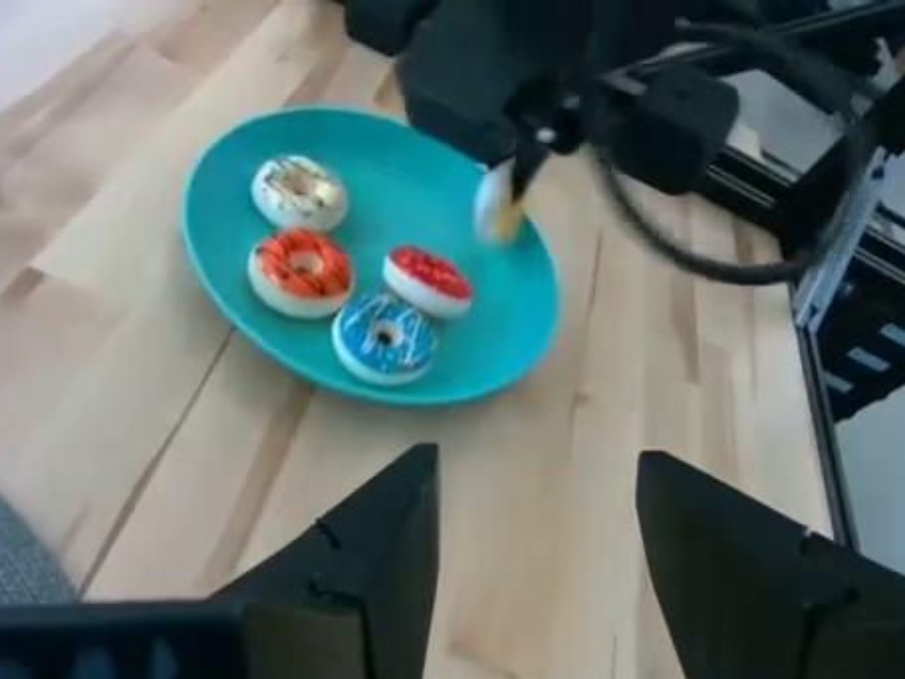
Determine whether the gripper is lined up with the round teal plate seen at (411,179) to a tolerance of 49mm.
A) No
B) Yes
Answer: A)
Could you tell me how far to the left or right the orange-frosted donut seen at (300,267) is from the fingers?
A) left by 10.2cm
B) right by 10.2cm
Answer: A)
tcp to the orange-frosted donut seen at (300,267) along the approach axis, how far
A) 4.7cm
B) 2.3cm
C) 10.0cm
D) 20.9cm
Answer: D)
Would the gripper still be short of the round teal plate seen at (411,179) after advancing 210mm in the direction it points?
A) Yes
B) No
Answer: A)
